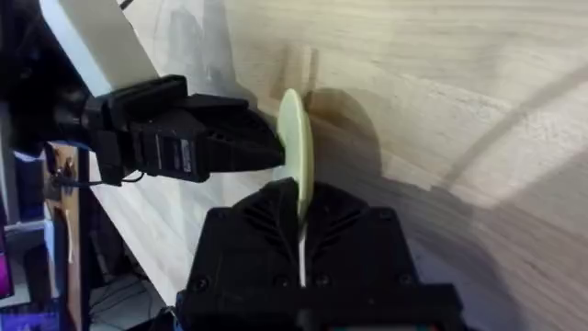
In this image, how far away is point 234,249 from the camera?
13.2cm

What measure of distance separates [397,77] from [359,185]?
73mm

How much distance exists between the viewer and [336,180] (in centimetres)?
23.8

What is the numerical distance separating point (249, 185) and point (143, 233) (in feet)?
1.008

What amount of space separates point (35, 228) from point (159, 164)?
6.387ft

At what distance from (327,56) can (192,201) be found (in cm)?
25.4

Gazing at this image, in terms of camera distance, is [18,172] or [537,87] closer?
[537,87]

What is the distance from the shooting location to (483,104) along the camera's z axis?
6.53 inches

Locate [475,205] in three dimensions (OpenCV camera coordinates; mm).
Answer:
(92, 23, 174)

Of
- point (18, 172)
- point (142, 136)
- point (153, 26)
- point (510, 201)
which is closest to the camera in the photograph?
point (510, 201)

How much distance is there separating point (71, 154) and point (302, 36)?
116.3 centimetres

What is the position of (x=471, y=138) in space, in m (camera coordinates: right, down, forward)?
(0.089, -0.011, 0.171)

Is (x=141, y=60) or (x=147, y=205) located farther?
(x=147, y=205)

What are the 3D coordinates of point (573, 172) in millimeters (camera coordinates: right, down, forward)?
(118, 5, 144)

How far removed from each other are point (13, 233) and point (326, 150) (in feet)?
6.697

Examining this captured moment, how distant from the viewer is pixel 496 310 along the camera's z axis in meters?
0.172

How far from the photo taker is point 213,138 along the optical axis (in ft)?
0.751

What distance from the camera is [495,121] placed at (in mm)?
163

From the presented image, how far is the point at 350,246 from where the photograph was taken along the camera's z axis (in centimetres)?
13.3

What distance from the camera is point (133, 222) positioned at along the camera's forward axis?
0.556 m

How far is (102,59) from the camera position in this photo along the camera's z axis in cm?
23.6

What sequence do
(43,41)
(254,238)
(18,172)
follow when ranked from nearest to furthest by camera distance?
1. (254,238)
2. (43,41)
3. (18,172)

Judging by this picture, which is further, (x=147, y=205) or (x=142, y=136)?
(x=147, y=205)
